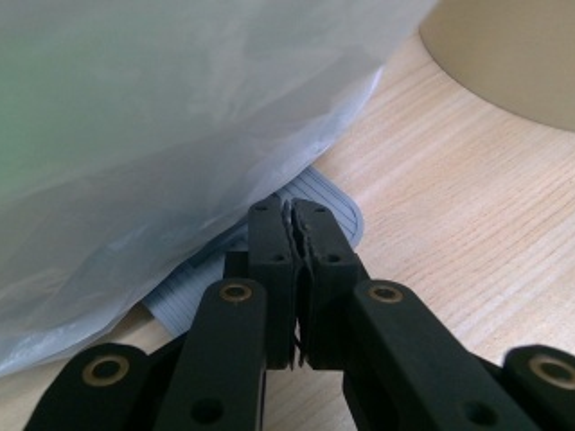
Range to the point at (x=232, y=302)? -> 6.4 cm
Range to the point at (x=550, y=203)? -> 14.6 cm
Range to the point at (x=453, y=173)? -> 15.1 cm
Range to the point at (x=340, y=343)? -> 7.7 cm
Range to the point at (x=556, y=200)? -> 14.7 cm
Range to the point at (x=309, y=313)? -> 7.6 cm
